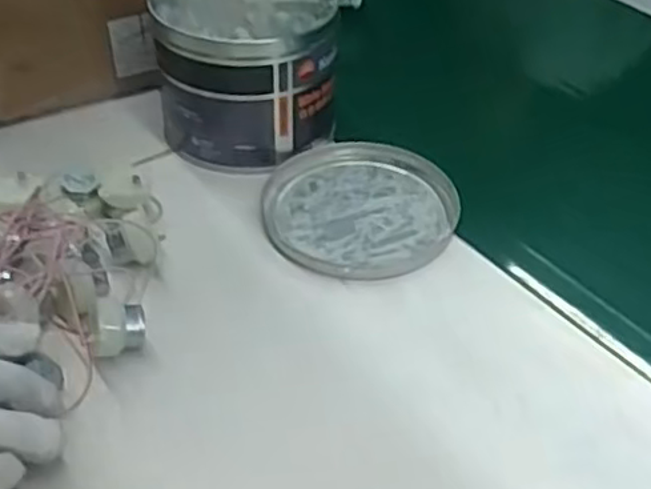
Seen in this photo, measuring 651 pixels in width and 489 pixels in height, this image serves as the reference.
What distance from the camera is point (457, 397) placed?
1.373 ft

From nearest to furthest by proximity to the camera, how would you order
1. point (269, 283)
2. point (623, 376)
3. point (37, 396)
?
point (37, 396) < point (623, 376) < point (269, 283)

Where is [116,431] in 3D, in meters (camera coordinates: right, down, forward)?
(-0.109, 0.097, 0.416)

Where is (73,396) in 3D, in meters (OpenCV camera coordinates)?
(-0.131, 0.079, 0.418)

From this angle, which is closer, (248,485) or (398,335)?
(248,485)

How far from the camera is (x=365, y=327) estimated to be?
0.458 metres

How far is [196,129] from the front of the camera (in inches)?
21.74

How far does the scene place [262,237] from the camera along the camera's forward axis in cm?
51.3

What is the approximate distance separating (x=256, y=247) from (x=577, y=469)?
23.4 cm

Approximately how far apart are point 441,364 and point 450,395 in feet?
0.066

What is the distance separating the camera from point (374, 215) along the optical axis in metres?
0.535

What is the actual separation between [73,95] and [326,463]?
1.198 ft

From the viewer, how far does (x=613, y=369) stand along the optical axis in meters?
0.443

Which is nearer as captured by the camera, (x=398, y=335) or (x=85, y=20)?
(x=398, y=335)

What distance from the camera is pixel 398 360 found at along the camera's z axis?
437 mm

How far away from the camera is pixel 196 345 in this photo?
1.496ft

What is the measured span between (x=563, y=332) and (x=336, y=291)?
0.448ft

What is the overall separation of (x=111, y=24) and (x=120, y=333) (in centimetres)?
26.2

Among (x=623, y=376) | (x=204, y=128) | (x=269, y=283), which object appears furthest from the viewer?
(x=204, y=128)

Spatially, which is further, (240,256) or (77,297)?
(240,256)

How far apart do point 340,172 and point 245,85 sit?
0.093 m

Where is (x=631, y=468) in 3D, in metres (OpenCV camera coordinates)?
(0.157, 0.114, 0.397)

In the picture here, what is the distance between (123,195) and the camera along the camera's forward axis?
1.668ft
